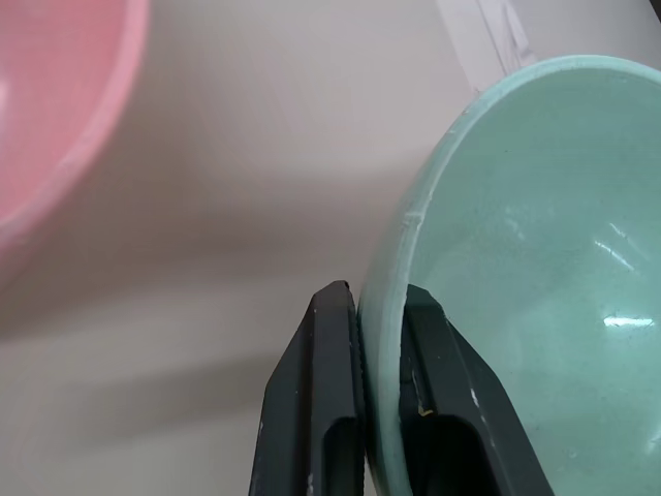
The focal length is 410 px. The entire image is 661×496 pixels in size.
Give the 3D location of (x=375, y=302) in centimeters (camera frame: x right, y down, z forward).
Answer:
(0.9, 0.9, 6.9)

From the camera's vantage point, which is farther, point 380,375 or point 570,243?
point 570,243

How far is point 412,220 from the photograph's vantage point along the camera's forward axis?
0.220ft

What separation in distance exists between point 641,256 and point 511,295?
53 mm

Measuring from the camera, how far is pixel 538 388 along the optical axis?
13.2cm

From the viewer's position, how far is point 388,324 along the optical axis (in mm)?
66

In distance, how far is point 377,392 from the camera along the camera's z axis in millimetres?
65

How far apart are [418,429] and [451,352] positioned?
13 millimetres

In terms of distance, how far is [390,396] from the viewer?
6.4 cm

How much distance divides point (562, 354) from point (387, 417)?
0.101 meters

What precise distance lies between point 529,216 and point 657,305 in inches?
2.35

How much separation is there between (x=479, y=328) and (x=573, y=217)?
4.9cm

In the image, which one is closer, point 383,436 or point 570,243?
point 383,436

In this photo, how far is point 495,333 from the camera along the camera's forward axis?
13.0cm

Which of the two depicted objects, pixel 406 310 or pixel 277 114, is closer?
pixel 406 310

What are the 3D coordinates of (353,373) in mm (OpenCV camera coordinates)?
(4, 19, 62)

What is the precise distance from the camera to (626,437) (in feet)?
0.435

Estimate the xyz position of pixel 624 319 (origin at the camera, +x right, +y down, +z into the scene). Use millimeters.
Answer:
(104, 25, 140)

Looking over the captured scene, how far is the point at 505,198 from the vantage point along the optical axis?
123 mm

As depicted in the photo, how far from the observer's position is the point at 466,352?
67mm

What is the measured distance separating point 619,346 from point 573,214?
0.161ft
